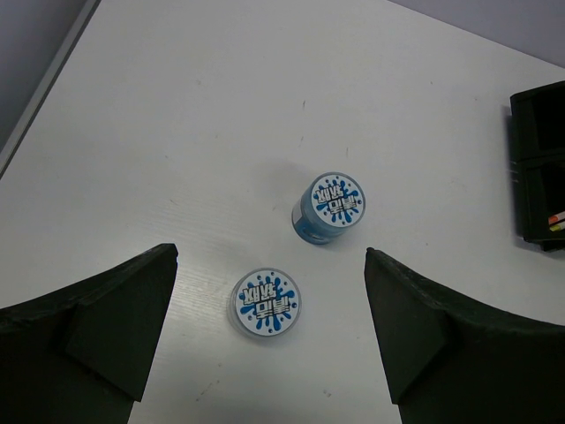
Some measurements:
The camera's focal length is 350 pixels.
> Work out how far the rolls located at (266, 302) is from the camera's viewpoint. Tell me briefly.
Roughly 31.2 centimeters from the viewpoint.
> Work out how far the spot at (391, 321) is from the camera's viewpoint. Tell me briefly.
Roughly 11.0 centimeters from the viewpoint.
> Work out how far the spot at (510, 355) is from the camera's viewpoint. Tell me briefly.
Roughly 5.3 centimeters from the viewpoint.
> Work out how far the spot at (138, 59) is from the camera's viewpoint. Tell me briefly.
Roughly 44.0 centimeters from the viewpoint.
